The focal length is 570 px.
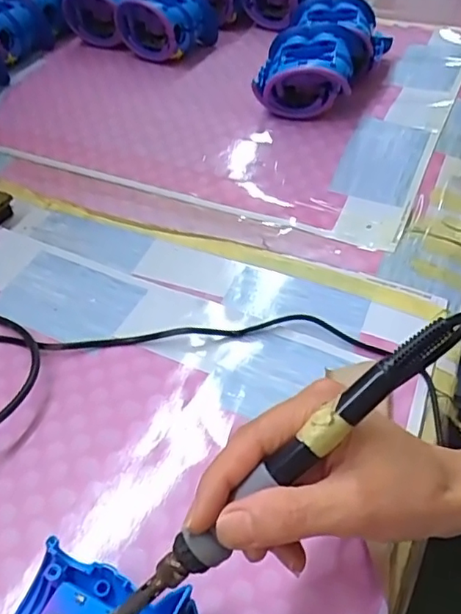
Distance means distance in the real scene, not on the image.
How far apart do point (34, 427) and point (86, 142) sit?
31.9 cm

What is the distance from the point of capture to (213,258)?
472 mm

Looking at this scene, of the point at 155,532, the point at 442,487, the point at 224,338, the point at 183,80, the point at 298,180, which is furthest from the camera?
the point at 183,80

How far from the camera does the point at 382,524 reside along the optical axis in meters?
0.225

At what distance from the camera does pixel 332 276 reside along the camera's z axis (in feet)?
1.469

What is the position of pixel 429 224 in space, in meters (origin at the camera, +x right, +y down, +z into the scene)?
(0.171, -0.071, 0.481)

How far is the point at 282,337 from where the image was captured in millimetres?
412

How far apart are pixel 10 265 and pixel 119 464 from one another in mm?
214

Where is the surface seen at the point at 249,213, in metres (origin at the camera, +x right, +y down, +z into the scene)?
(0.018, -0.084, 0.511)

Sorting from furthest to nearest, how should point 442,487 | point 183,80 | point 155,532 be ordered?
point 183,80 → point 155,532 → point 442,487

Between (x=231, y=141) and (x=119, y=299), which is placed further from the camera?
(x=231, y=141)

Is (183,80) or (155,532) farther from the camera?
(183,80)

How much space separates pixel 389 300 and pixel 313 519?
0.808 feet

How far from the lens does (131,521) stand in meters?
0.337

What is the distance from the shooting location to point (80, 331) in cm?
43.4

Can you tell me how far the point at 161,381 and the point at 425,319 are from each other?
19.8 centimetres

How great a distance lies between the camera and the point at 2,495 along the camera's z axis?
35.3 cm

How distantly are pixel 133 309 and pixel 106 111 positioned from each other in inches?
10.47

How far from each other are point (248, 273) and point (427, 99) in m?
0.311

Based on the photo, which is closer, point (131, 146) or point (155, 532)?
point (155, 532)

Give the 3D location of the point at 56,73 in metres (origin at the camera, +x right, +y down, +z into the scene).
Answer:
(-0.198, -0.268, 0.666)

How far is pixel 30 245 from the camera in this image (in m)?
0.497

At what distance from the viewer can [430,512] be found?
23.5 centimetres
